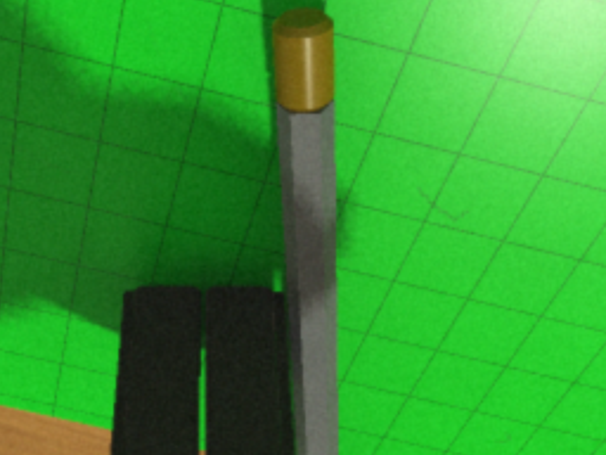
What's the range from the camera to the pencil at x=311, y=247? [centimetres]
Around 13.3 cm.

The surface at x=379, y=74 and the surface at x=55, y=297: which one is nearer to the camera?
The surface at x=379, y=74.

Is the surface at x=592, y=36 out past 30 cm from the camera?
No.

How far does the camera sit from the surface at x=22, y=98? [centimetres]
Around 12.5 cm.

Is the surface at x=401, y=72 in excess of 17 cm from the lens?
No.

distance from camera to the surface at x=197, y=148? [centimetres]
Around 13.1 cm.

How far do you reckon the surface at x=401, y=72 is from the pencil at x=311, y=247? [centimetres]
Around 3.0 cm.

